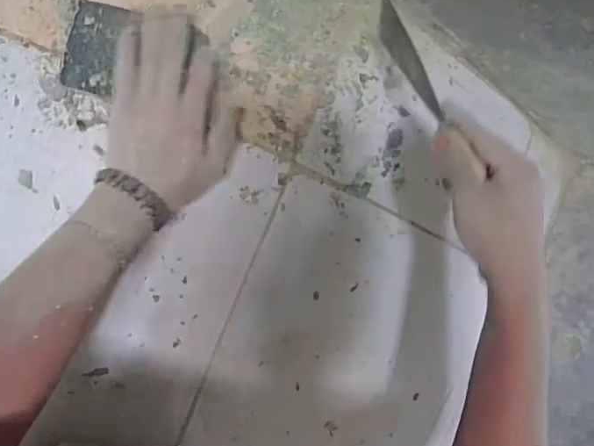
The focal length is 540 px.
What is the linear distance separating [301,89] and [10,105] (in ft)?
0.840

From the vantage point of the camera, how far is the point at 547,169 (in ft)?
2.252

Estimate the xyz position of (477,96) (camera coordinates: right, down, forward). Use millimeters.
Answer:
(211, -149, 593)

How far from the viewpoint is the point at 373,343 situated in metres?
0.582

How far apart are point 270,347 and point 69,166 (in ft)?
0.839

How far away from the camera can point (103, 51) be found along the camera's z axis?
1.299 ft

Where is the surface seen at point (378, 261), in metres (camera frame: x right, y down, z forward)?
(0.086, 0.040, 0.568)

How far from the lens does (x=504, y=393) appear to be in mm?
326

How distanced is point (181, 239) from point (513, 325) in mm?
282

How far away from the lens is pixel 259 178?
0.487m

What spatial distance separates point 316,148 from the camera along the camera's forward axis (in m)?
0.509

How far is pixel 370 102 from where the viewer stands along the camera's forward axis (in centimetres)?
52.7

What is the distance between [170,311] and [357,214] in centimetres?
20.8

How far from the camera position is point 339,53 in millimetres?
503

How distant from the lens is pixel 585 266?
63.4cm

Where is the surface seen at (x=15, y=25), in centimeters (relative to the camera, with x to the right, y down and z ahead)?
(-22.0, -16.1, 36.7)
